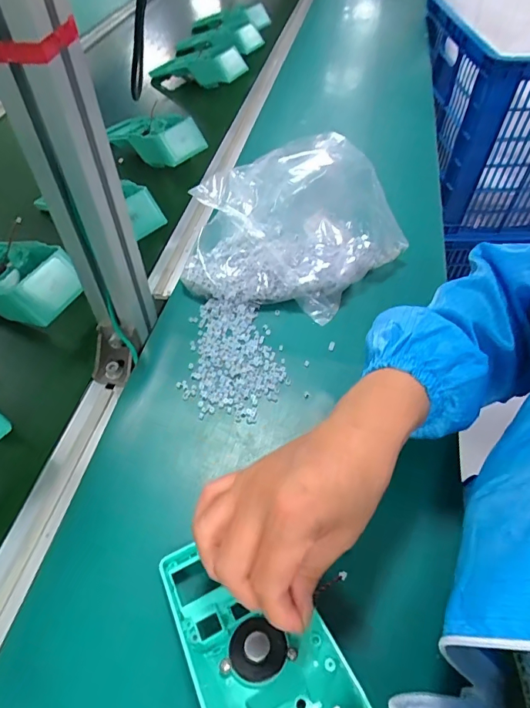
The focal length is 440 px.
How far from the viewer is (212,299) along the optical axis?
1.554 feet

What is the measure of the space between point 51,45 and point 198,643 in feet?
1.16

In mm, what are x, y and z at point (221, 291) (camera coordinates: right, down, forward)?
(-47, -66, 471)

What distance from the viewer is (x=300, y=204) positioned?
1.579 ft

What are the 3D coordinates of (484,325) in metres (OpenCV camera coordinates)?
(0.157, -0.020, 0.314)

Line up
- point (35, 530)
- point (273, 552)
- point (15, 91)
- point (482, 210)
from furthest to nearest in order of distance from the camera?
point (482, 210)
point (35, 530)
point (15, 91)
point (273, 552)

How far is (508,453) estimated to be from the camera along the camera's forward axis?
26.7 centimetres

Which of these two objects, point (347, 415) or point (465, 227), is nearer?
point (347, 415)

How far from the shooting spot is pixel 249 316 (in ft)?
1.53

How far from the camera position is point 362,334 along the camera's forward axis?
0.45 metres

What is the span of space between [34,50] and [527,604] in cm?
36.6

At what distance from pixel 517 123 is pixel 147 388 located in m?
0.94

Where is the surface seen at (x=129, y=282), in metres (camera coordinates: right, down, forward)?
(-0.116, -0.061, 0.376)

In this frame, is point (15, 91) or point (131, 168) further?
point (131, 168)

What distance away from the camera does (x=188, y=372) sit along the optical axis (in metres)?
0.42

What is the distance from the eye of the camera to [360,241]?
48.9cm

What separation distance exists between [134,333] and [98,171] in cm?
15.1

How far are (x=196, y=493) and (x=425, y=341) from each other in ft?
0.70

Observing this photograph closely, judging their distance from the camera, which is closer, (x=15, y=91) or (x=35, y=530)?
(x=15, y=91)

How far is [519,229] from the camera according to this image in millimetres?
1106

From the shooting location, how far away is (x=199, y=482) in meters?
0.36

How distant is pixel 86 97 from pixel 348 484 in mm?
283

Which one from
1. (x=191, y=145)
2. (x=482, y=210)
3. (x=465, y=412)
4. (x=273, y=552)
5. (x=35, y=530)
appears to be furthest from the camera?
(x=482, y=210)
